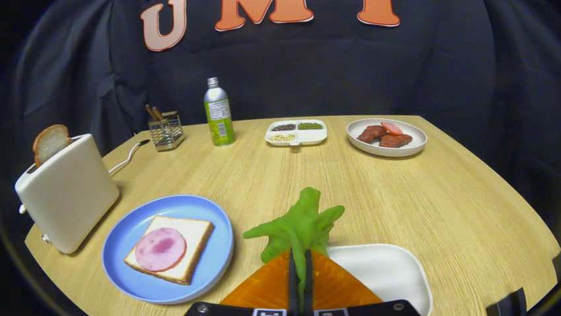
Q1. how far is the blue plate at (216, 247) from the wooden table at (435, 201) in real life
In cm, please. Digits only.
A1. 33.2

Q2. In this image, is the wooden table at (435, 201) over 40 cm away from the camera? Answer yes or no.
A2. no

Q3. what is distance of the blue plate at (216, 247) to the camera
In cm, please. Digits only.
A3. 24.2

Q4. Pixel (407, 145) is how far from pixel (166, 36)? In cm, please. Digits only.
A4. 104.6

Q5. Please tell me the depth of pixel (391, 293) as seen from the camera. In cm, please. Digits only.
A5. 14.5

